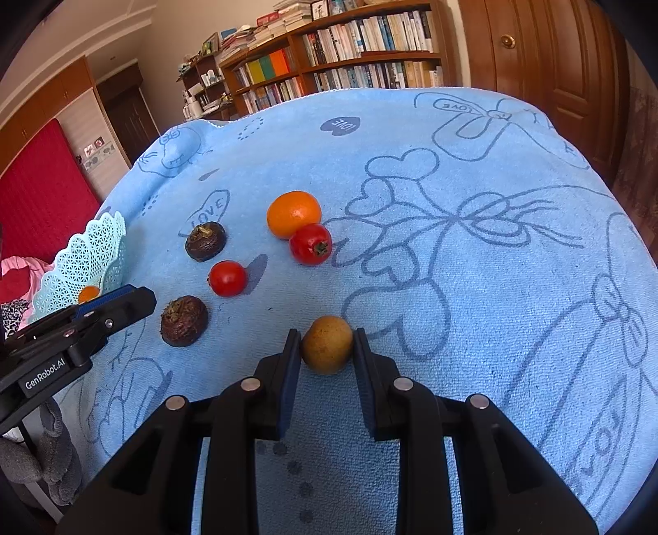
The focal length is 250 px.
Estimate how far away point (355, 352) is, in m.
0.106
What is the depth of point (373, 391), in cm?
7.4
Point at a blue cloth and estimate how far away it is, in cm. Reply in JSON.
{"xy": [487, 262], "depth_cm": 13.8}
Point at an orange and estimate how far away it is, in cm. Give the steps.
Position in the image: (293, 210)
Edges: (268, 226), (316, 200)
Size in the image = √((316 − 268)² + (226 − 200)²) = 55 px
True size ≈ 4.1 cm
Distance from the camera = focal length × true size / size in the image = 250 × 4.1 / 55 = 18.6 cm
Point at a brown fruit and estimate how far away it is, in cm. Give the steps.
Position in the image: (327, 340)
Edges: (311, 369), (344, 321)
Size in the image = √((344 − 311)² + (369 − 321)²) = 58 px
True size ≈ 2.7 cm
Distance from the camera = focal length × true size / size in the image = 250 × 2.7 / 58 = 11.6 cm
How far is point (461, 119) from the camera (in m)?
0.264
